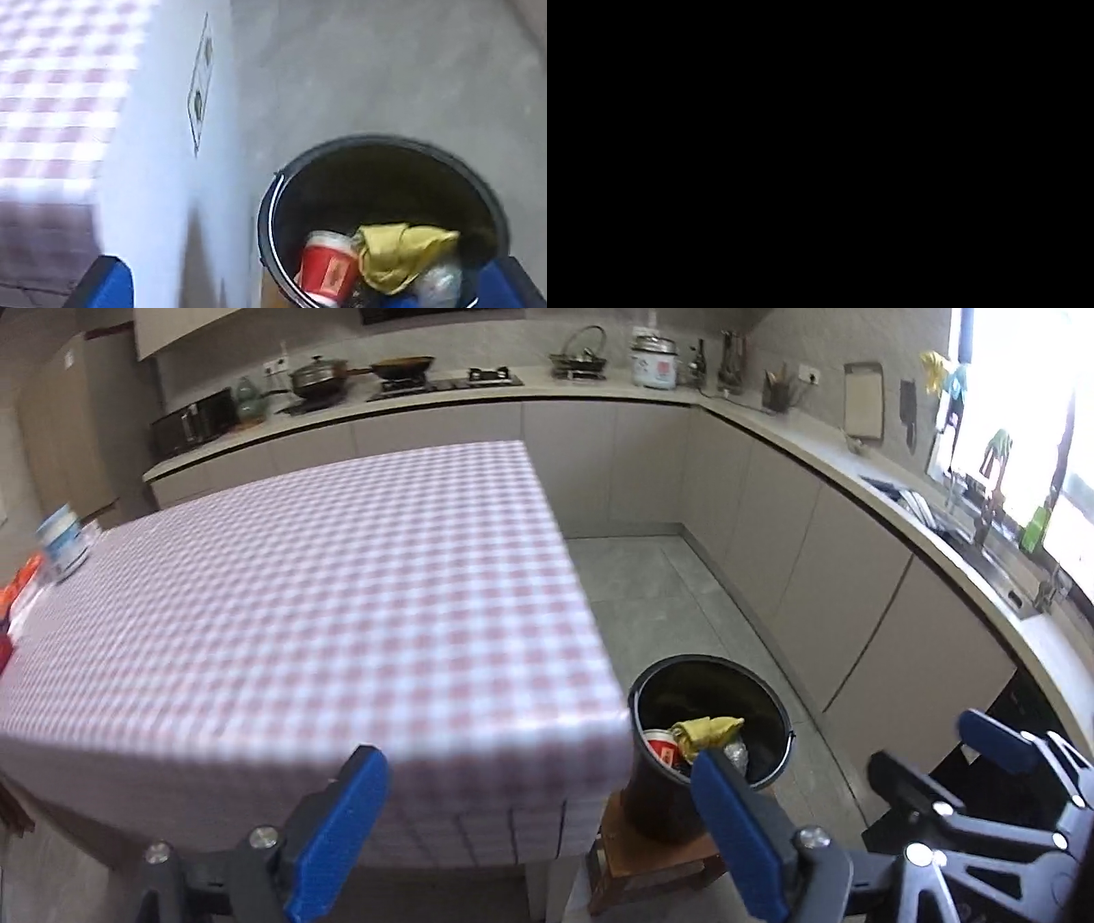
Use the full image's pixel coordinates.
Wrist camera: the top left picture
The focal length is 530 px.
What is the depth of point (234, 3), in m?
2.08
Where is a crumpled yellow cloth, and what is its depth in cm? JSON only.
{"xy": [397, 248], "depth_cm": 56.2}
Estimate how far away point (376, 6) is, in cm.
206.7
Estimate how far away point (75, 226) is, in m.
0.27
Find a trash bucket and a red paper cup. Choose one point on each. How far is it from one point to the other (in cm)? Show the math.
Trash bucket: at (298, 192), depth ~ 56.2 cm
Red paper cup: at (329, 267), depth ~ 57.0 cm
Difference in the image plane ~ 9.2 cm
Depth difference = 57.0 - 56.2 = 0.8 cm
Distance = sqrt(difference in the image plane**2 + depth difference**2) = sqrt(9.2**2 + 0.8**2) = 9.2 cm
